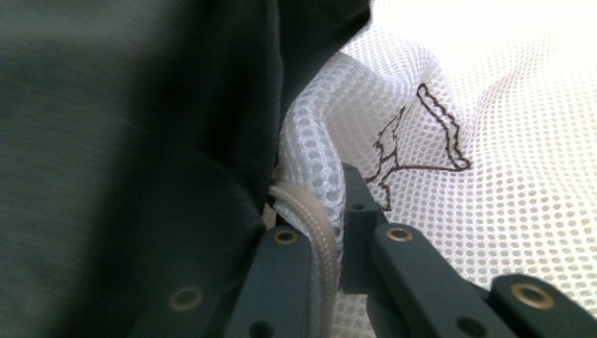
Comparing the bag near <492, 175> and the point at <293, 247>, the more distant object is the bag near <492, 175>.
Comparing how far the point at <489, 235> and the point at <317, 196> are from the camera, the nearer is the point at <317, 196>.
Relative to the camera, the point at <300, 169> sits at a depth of 0.084 m.
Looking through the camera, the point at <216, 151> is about 0.078 m away.
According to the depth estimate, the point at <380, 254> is 0.066 m from the camera.
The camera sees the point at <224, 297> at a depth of 0.057 m.
